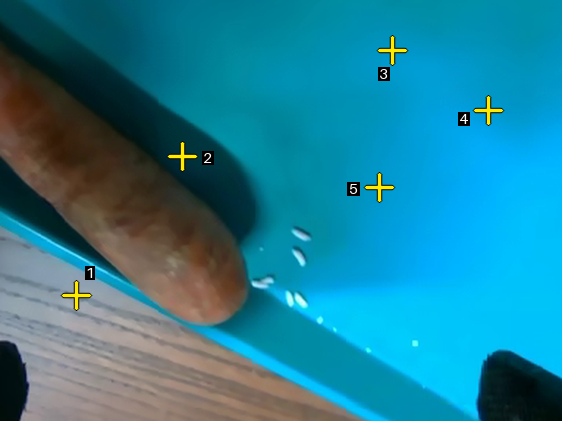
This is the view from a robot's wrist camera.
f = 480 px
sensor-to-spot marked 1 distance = 154 millimetres
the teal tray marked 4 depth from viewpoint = 130 millimetres
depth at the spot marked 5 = 140 millimetres
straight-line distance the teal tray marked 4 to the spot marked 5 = 35 millimetres
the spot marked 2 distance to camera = 129 millimetres
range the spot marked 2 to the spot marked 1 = 64 millimetres
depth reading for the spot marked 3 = 119 millimetres
